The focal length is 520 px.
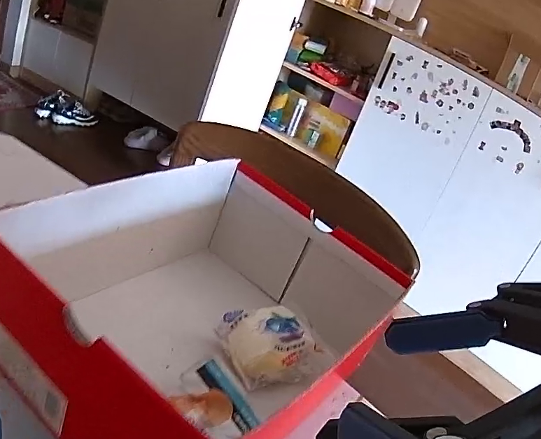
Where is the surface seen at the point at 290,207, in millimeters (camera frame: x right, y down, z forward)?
(19, -11, 483)

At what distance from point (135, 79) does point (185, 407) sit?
7.548ft

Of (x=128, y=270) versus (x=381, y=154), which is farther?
(x=381, y=154)

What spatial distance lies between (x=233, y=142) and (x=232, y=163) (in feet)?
1.176

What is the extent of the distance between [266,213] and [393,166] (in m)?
1.500

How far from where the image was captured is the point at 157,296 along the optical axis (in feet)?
1.490

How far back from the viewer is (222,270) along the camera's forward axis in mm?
526

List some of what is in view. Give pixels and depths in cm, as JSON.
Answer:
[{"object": "wrapped white bun", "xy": [271, 345], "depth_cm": 39.3}, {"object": "flat snack packet", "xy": [211, 405], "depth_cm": 34.8}, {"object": "red cardboard box", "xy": [106, 419], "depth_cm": 25.3}]

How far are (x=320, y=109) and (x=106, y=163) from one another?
0.982 meters

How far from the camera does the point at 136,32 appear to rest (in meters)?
2.321

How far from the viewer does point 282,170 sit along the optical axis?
83.7 cm

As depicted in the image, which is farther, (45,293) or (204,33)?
(204,33)

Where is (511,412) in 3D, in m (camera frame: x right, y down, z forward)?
(0.080, 0.058, 0.146)

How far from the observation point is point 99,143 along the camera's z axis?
2417 mm

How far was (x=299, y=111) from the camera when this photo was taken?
214.1cm

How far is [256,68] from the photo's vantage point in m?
1.926

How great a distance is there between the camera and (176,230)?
0.481 meters

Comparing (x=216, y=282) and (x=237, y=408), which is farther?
(x=216, y=282)
